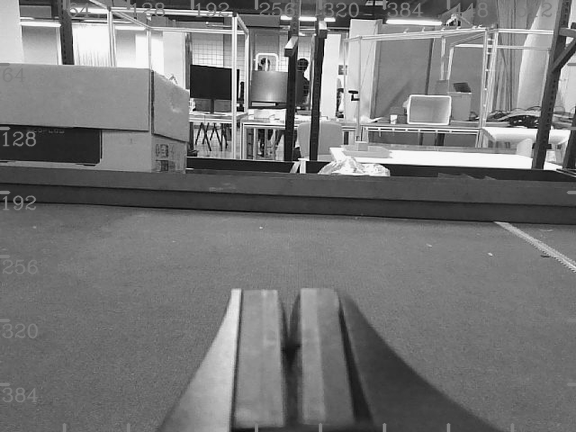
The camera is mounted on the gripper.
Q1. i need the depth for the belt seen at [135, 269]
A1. approximately 62.1 centimeters

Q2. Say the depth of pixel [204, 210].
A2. approximately 95.1 centimeters

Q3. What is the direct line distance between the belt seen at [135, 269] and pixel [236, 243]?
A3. approximately 17.8 centimeters

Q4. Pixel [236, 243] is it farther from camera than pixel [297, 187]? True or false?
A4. false

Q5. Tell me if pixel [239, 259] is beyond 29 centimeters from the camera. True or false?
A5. true

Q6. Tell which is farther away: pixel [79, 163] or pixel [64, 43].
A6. pixel [64, 43]

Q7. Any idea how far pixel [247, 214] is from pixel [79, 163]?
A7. approximately 37.9 centimeters

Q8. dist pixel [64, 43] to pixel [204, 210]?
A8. approximately 139.3 centimeters

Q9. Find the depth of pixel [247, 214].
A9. approximately 92.7 centimeters

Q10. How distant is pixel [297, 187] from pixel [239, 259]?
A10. approximately 29.2 centimeters

